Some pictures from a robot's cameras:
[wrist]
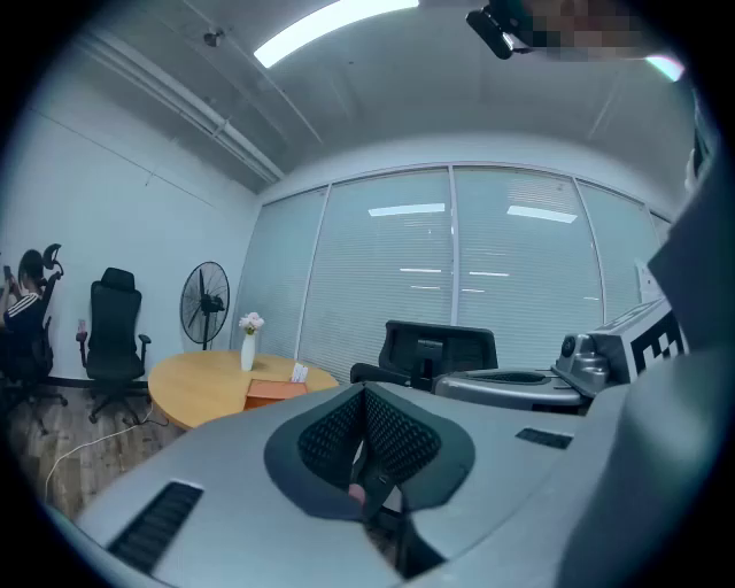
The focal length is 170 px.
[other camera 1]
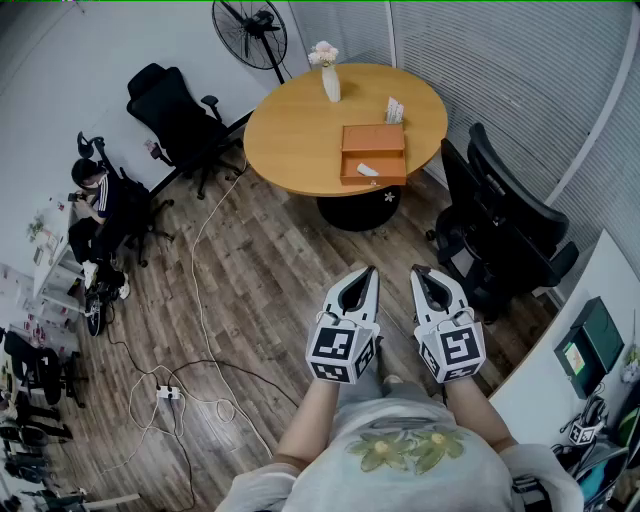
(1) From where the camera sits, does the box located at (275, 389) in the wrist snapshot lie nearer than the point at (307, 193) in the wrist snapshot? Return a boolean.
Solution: True
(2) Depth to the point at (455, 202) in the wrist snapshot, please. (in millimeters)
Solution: 1113 mm
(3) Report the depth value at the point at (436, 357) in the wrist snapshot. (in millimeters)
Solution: 371 mm
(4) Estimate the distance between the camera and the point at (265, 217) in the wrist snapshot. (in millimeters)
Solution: 1929 mm
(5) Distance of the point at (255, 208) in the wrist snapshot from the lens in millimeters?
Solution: 2071 mm
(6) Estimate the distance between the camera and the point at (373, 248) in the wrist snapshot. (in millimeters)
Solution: 1284 mm
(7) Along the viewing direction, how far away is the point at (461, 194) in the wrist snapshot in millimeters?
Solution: 1115 mm
